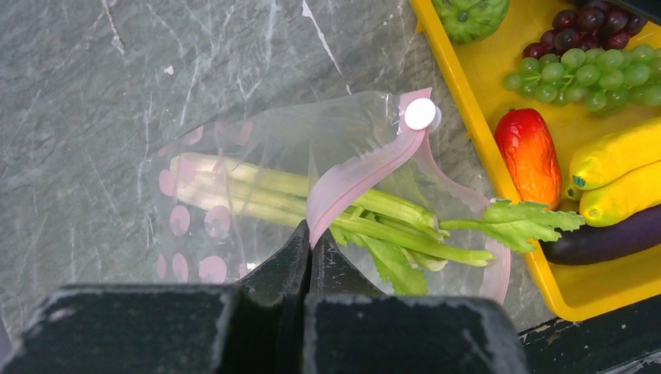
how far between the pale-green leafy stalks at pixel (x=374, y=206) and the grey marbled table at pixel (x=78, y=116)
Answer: about 39.8 centimeters
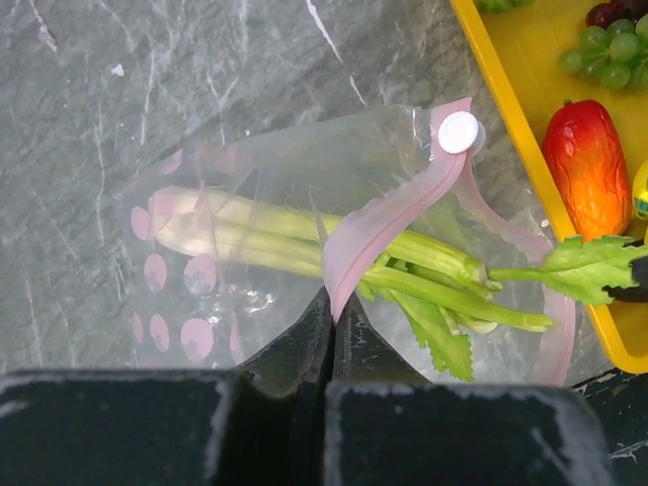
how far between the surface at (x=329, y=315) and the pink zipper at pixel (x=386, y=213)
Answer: about 4.0 centimeters
